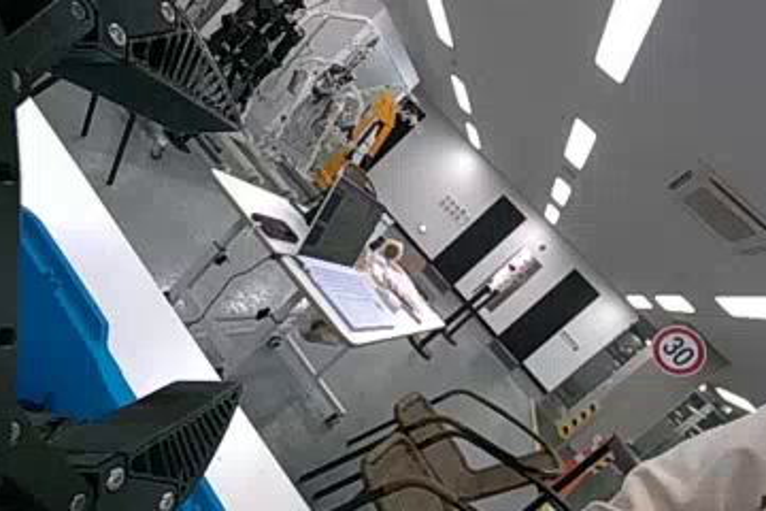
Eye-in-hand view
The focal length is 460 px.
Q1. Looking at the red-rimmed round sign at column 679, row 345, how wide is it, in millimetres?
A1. 446 mm

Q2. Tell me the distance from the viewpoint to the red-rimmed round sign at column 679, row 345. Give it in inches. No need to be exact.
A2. 166 in

